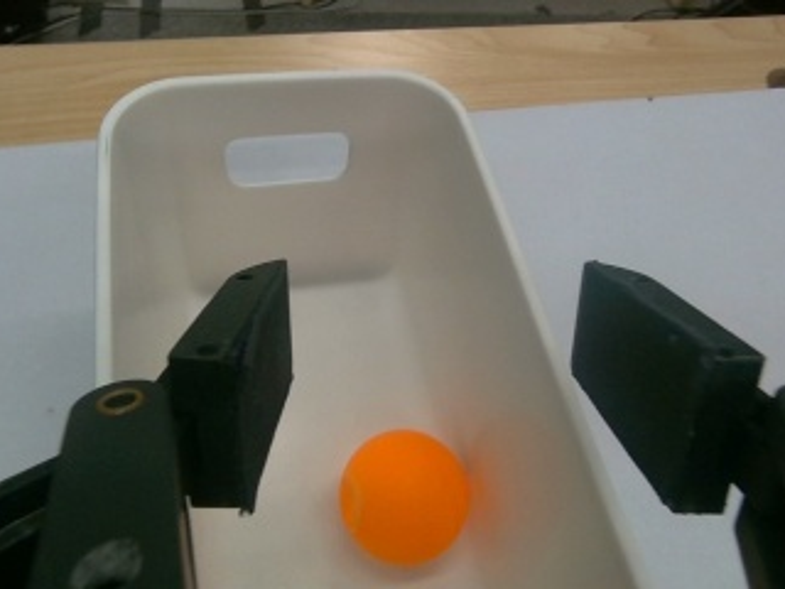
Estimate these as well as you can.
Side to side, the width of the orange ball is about four centimetres.
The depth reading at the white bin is sixteen centimetres.
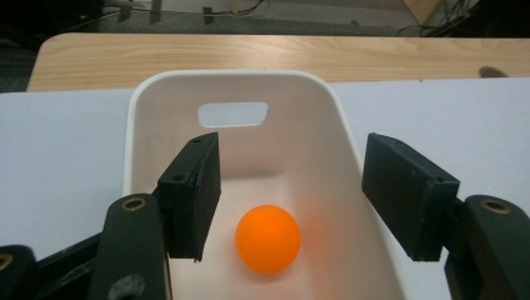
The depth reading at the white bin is thirteen centimetres.
